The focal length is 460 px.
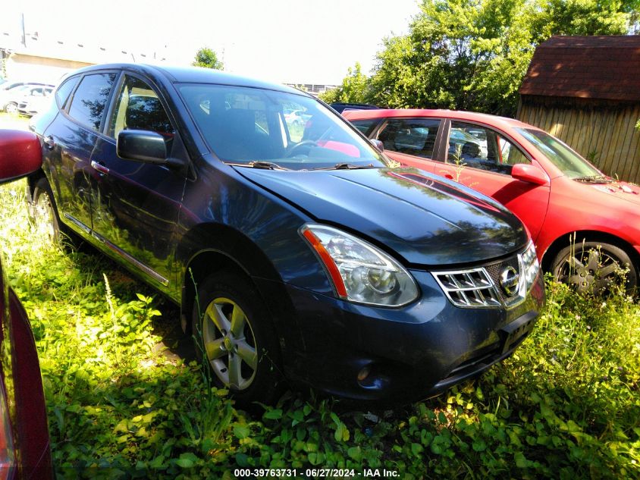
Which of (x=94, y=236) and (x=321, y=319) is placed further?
(x=94, y=236)

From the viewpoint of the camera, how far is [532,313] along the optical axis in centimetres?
229

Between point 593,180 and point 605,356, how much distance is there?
6.78 ft

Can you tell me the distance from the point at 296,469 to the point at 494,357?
1038 millimetres

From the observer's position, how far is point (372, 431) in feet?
7.36

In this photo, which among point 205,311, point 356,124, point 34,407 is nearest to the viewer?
point 34,407

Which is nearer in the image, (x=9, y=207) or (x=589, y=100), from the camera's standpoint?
(x=9, y=207)

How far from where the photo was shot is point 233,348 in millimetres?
2241

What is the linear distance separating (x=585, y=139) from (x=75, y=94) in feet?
35.0

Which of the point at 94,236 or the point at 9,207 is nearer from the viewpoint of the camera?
the point at 94,236

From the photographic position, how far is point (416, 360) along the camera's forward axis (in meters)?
1.83

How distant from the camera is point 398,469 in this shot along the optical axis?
6.43 feet

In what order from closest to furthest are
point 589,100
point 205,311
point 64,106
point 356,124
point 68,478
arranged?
point 68,478
point 205,311
point 64,106
point 356,124
point 589,100

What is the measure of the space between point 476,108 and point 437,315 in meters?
20.3

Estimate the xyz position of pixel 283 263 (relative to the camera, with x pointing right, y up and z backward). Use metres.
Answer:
(-0.16, -0.10, -1.94)

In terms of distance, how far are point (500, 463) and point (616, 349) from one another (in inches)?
57.0

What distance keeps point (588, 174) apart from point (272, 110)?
10.6ft

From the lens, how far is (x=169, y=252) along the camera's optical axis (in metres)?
2.57

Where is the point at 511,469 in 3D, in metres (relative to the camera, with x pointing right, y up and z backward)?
(0.86, -1.03, -2.04)

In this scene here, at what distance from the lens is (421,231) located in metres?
2.06

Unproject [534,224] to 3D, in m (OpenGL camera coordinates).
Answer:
(1.95, 0.14, -4.14)

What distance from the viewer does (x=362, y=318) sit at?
180cm

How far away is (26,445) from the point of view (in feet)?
3.10
